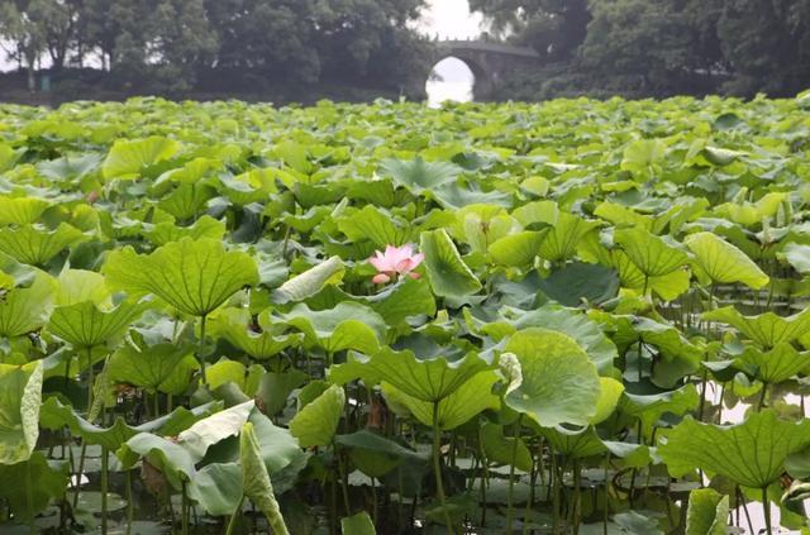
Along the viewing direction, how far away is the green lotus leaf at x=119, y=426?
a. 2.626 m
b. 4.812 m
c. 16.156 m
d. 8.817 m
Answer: b
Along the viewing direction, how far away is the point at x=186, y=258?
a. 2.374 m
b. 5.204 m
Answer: b
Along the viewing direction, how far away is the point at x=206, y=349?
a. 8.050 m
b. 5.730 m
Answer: b
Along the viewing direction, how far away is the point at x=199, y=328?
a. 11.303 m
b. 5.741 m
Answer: b
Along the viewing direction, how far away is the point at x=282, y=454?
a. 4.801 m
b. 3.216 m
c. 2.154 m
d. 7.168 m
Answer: a
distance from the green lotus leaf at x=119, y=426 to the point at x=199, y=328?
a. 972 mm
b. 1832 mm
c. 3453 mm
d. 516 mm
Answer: a
